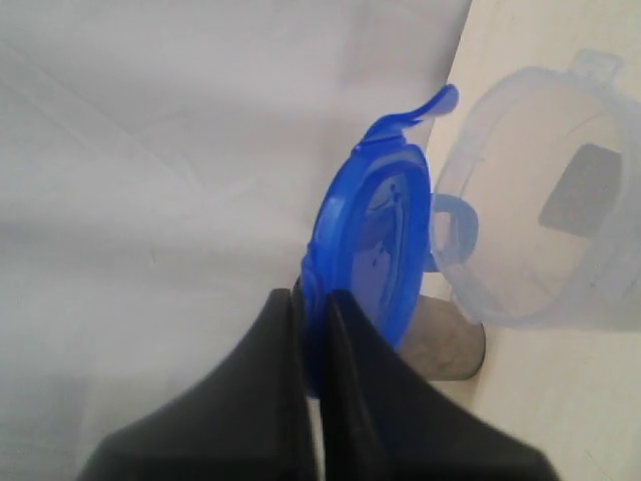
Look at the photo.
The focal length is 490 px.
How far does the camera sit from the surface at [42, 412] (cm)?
Looks like 51 centimeters.

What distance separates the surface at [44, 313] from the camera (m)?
About 0.49 meters from the camera.

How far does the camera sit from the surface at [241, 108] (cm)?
Approximately 49 centimeters.

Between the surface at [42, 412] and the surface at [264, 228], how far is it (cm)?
About 29 centimeters apart.

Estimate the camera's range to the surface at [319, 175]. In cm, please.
I'd estimate 53 centimeters.

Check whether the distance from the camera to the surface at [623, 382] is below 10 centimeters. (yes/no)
No

